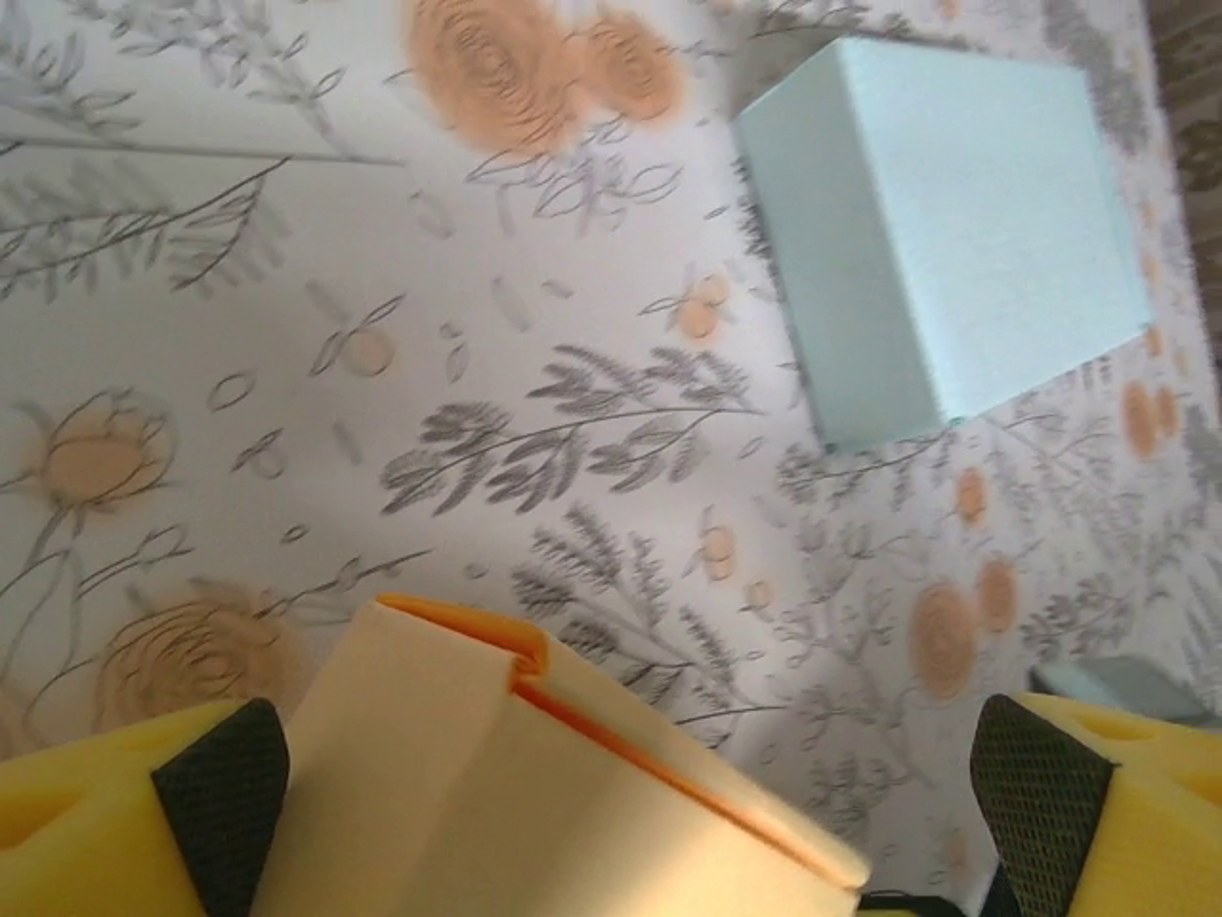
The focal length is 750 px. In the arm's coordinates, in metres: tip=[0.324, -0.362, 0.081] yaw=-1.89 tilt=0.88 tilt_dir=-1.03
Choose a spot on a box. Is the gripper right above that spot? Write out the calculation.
Box: at (556, 784)
Going straight down, the gripper lands at: (631, 732)
Gap right in the picture ≈ -0.011 m
Gap up in the picture ≈ -0.004 m
Picture right, in the arm's axes = (cos(yaw), sin(yaw)) = (cos(-1.89), sin(-1.89)) = (-0.314, -0.949)
Picture up, in the arm's axes = (-sin(yaw), cos(yaw)) = (0.949, -0.314)
Move = gap right · picture right + gap up · picture up = -0.011 · (-0.314, -0.949) + (-0.004) · (0.949, -0.314) = (0.000, 0.012) m
Target = tip + move = (0.324, -0.362) + (0.000, 0.012) = (0.324, -0.350) m
Length of the move = √(0.000² + 0.012²) = 0.012 m
Lined up (within 0.02 m)? 0.012 < 0.02, so yes
